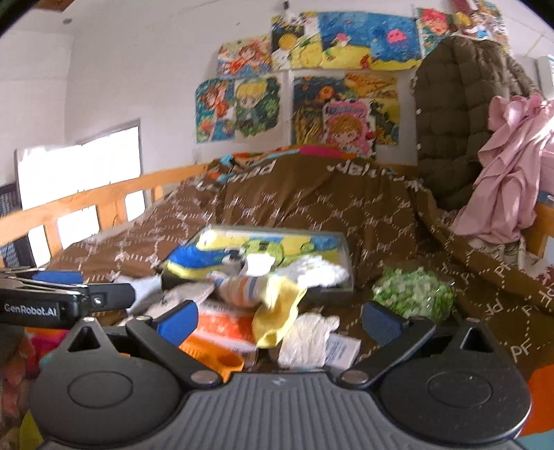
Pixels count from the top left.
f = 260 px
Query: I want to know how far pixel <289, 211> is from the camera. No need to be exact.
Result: It's roughly 70 centimeters from the lens.
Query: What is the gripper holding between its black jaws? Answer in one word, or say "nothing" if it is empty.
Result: nothing
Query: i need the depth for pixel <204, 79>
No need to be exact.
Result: 119 centimeters, roughly.
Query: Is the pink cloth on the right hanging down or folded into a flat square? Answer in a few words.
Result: hanging down
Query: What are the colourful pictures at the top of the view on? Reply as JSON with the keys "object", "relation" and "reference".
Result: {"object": "colourful pictures", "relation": "on", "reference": "wall"}
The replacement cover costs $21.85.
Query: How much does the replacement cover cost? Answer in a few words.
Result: $21.85
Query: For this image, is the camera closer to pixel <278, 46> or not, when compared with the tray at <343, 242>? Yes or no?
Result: no
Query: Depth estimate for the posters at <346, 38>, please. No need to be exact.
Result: 94 centimeters or so.
